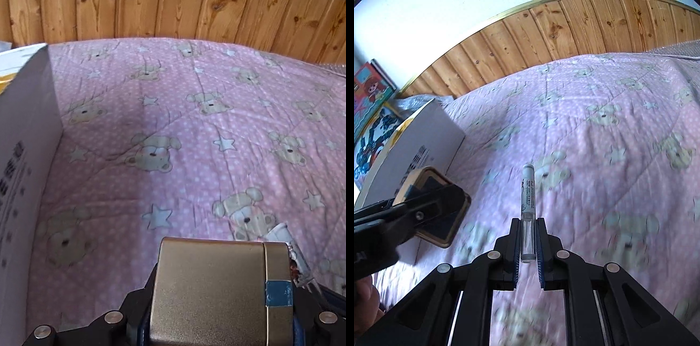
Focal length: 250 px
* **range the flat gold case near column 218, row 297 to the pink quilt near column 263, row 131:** 28 cm.
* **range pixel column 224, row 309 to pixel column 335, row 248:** 21 cm.
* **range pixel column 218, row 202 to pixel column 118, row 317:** 18 cm.
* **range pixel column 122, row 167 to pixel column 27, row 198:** 11 cm.
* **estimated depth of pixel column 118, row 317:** 7 cm.
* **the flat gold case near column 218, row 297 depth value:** 8 cm.
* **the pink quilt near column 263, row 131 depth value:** 32 cm.
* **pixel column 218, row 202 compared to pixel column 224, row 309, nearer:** Pixel column 224, row 309.
